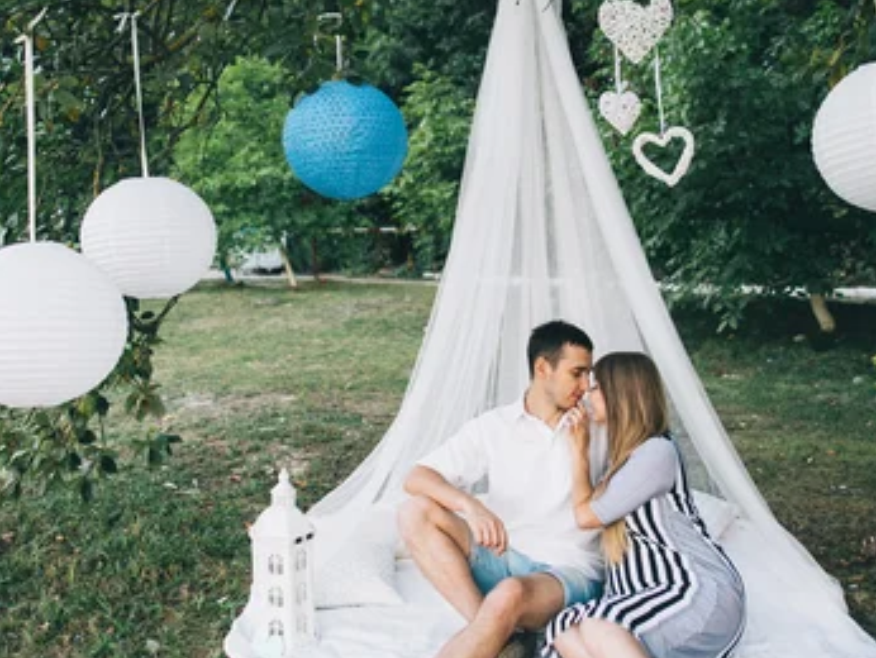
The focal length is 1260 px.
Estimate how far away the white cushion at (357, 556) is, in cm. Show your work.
Endpoints: (371, 504), (371, 605)
Actual size: about 30.8 cm
Apparent size = 605 - 504 = 101 px
Distance from the camera = focal length * actual size / apparent size = 1260 * 30.8 / 101 = 384.2 cm
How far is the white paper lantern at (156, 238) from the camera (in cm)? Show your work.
Endpoints: (80, 238), (217, 238)
Actual size: about 31.1 cm
Apparent size = 217 - 80 = 137 px
Distance from the camera = focal length * actual size / apparent size = 1260 * 31.1 / 137 = 286.0 cm
